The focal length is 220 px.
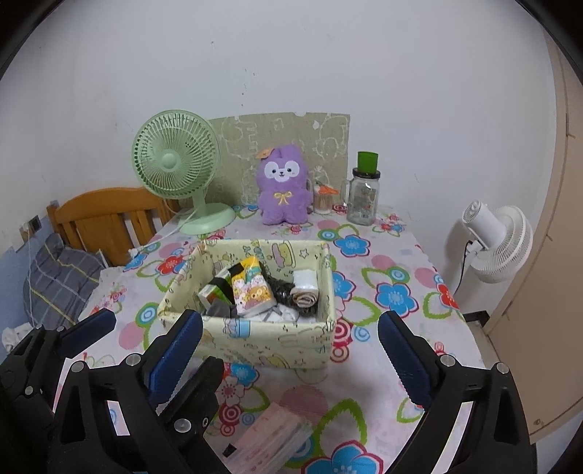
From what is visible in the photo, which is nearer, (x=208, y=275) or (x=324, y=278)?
(x=324, y=278)

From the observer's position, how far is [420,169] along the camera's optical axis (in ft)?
1.94

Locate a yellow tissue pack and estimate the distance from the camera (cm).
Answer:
[251,288], 28.1 cm

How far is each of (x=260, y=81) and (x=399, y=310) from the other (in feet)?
2.09

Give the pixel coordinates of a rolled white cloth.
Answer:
(304, 288)

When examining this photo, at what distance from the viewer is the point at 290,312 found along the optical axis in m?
0.29

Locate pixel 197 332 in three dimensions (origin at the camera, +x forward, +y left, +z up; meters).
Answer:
(0.102, 0.047, -0.042)

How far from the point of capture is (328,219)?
0.59 metres

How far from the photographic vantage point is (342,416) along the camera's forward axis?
0.20 meters

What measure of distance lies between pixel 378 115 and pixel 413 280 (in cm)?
46.2

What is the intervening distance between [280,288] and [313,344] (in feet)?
0.32

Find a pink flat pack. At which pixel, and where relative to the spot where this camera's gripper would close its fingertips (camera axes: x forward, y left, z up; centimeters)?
(270, 438), offset (3.8, 2.1, -15.4)

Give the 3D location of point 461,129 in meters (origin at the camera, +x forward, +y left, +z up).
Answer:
(0.492, -0.559, 0.390)

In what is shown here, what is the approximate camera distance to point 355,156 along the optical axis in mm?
596

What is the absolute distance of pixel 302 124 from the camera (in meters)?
0.56

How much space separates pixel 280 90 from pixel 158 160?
36.8 cm

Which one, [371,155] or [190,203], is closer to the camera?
[371,155]

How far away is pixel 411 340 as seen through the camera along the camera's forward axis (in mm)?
80

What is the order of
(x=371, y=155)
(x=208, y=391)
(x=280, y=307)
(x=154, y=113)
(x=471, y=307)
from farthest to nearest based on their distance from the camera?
1. (x=471, y=307)
2. (x=154, y=113)
3. (x=371, y=155)
4. (x=280, y=307)
5. (x=208, y=391)

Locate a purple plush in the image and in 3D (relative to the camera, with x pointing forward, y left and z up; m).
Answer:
[284, 190], at (0.542, 0.013, 0.147)

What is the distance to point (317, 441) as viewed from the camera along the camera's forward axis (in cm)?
17.4

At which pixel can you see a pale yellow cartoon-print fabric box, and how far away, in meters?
(255, 343), 0.215 meters
